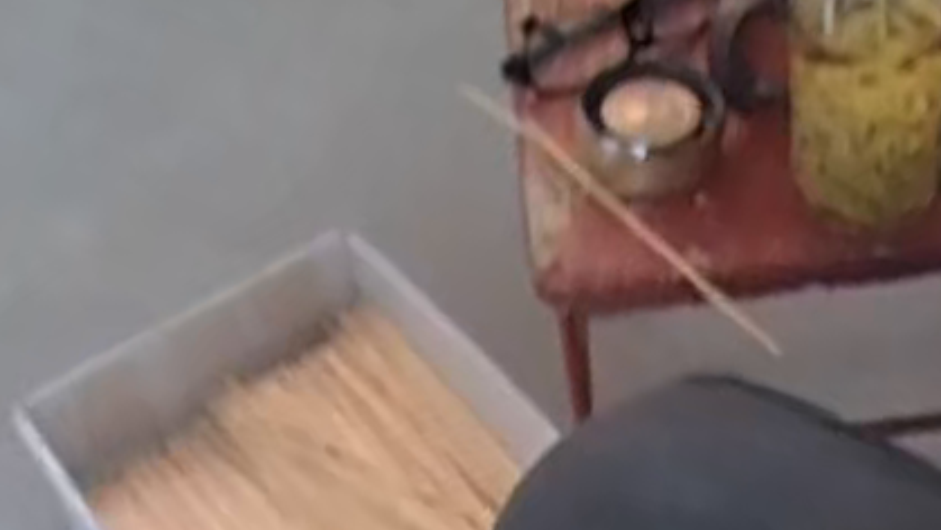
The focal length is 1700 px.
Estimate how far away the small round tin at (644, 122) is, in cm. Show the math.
Endpoints: (582, 129), (723, 128)
Real size ≈ 6.6 cm
Apparent size = √((723 − 582)² + (129 − 128)²) = 141 px
Depth = focal length × real size ÷ apparent size = 1700 × 6.6 ÷ 141 = 79.6 cm
